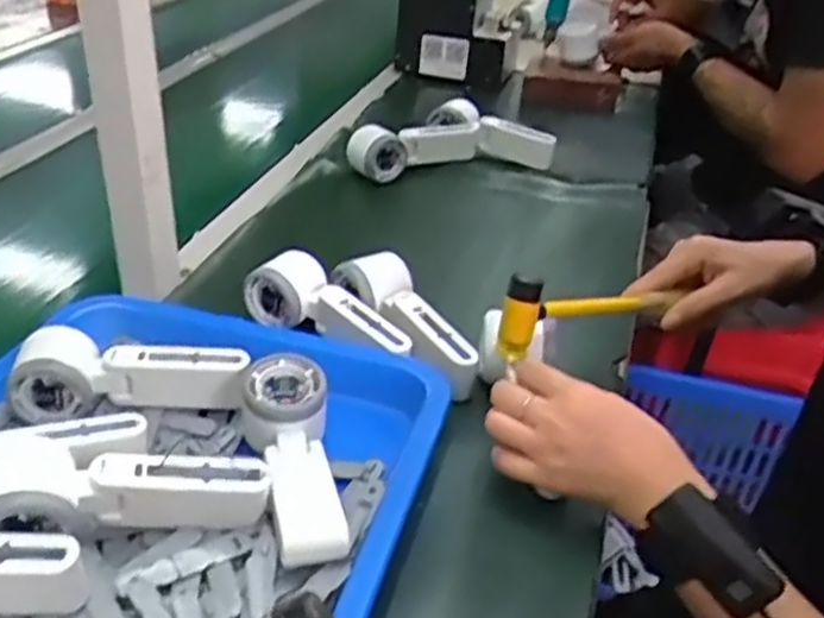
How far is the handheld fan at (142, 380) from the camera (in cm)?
59.5
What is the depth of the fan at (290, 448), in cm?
53.3
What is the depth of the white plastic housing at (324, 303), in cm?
68.5
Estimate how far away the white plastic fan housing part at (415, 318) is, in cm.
66.5
